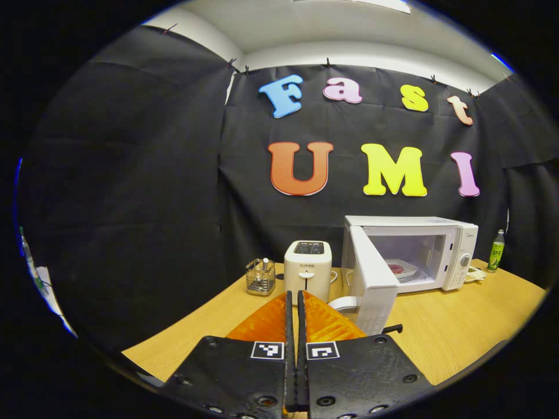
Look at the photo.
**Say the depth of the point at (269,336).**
It's roughly 0.078 meters from the lens.

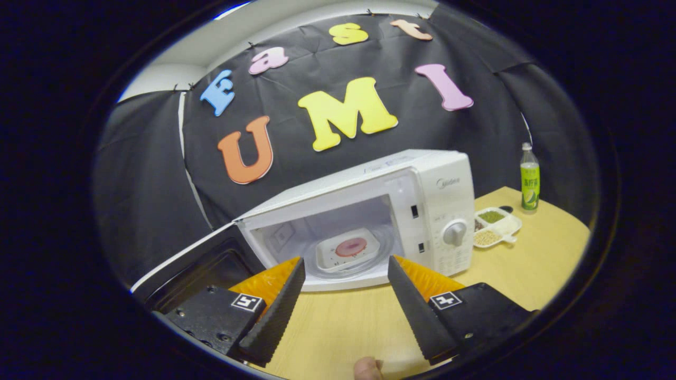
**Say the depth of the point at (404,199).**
It's roughly 0.226 meters from the lens.

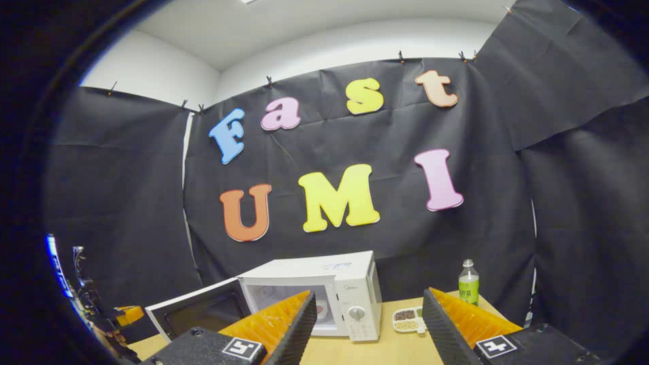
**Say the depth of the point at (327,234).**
It's roughly 0.890 meters from the lens.

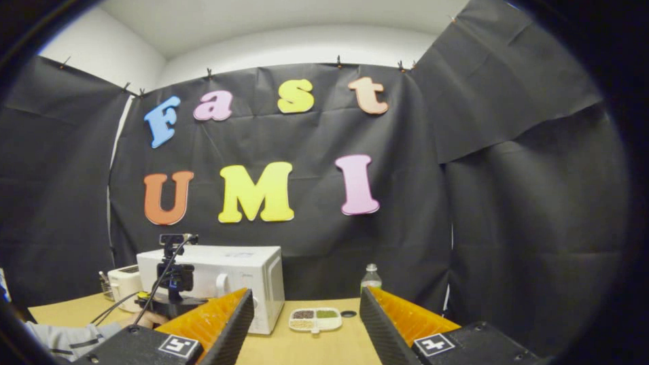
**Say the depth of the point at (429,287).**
It's roughly 0.771 meters from the lens.

